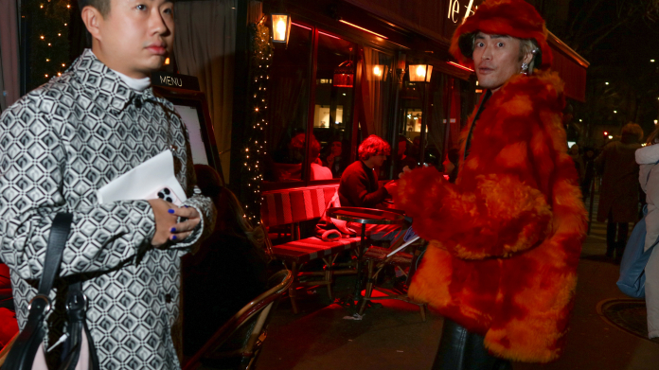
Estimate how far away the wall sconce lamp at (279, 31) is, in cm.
693.4
